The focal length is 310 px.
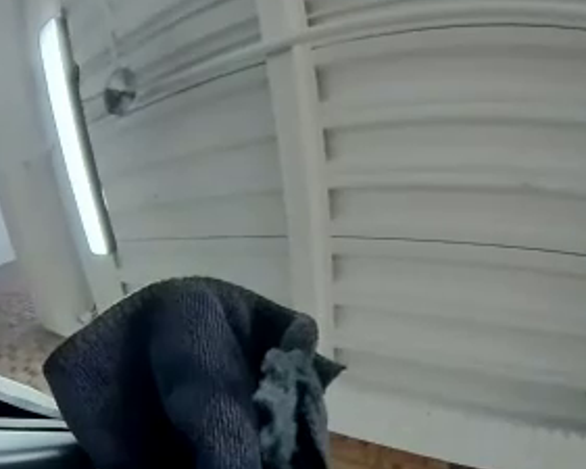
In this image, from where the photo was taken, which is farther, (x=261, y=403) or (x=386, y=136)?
(x=386, y=136)

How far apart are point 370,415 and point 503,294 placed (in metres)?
0.625

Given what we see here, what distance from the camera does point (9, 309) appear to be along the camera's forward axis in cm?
218.4

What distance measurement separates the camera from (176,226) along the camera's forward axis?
153.6 centimetres

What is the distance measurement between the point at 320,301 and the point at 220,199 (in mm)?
627

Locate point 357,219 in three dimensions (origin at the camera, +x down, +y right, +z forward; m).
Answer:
(-0.056, 0.234, 1.174)

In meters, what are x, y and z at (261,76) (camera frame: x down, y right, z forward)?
(-0.600, -0.102, 1.183)

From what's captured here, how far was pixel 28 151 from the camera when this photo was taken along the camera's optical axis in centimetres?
166.7

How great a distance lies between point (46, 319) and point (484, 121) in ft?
8.849

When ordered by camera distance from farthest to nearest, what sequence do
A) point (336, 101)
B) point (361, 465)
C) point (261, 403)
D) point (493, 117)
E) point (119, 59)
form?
point (119, 59)
point (336, 101)
point (493, 117)
point (361, 465)
point (261, 403)

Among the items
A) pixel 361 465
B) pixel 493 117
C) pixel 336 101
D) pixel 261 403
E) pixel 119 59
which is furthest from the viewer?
pixel 119 59

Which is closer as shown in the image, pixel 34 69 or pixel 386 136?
pixel 386 136

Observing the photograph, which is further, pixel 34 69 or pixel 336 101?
pixel 34 69

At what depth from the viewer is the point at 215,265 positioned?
149.6cm

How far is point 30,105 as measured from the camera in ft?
5.417

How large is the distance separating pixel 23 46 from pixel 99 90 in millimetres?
845

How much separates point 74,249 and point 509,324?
2472 mm

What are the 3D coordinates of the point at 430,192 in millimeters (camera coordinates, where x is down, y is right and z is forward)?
(-147, 453, 1055)

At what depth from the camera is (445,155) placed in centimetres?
101.0

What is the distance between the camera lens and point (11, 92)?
5.138 ft

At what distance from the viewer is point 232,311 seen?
10.0 centimetres

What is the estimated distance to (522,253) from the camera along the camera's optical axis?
0.966m

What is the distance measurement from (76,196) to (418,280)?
1.448m
